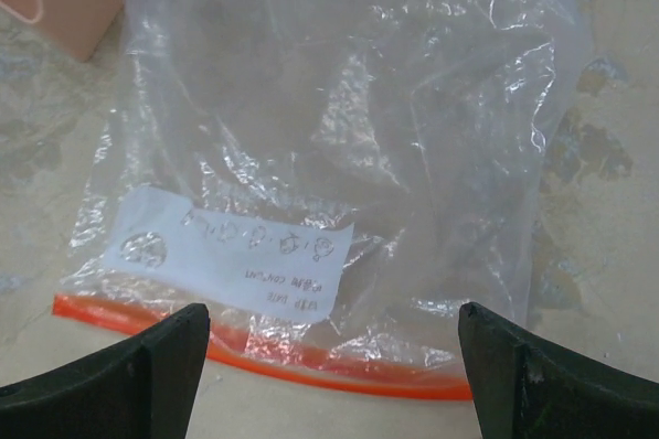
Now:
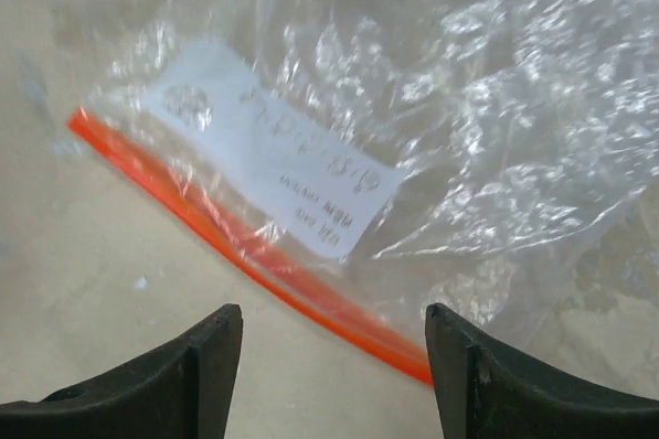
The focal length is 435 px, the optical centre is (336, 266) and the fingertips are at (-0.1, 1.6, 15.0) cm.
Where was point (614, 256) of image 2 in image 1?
[528, 273]
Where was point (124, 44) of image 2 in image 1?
[70, 228]
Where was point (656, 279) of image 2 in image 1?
[574, 287]
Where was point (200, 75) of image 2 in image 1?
[141, 221]
